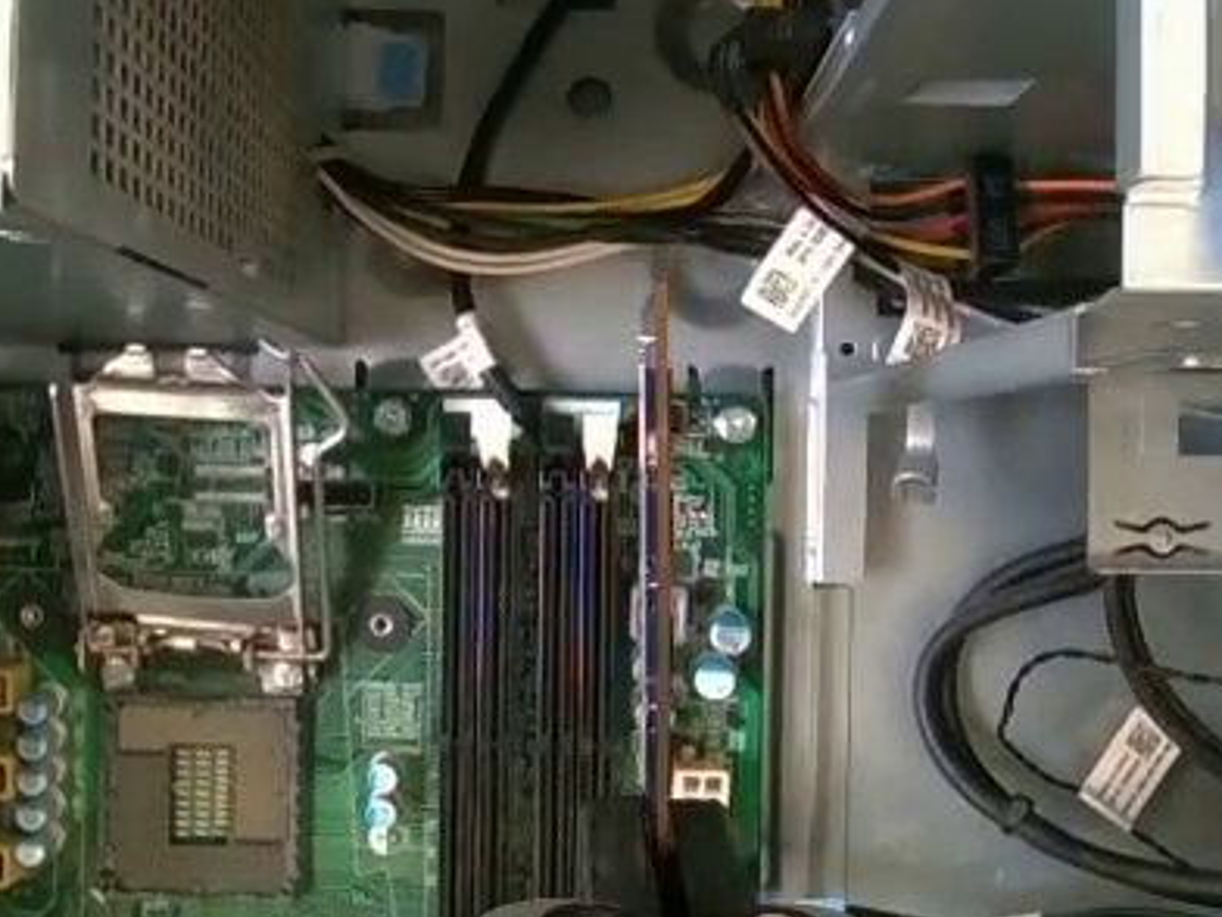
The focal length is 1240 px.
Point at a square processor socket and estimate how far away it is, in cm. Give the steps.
Position in the image: (201, 771)
Endpoints: (107, 796), (297, 796)
Size in the image = 297 - 107 = 190 px
Physical size ~ 4.0 cm
Depth = focal length * physical size / size in the image = 1240 * 4.0 / 190 = 26.1 cm
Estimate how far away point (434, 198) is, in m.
0.25
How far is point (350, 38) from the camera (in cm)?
27.0
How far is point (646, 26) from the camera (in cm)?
27.0
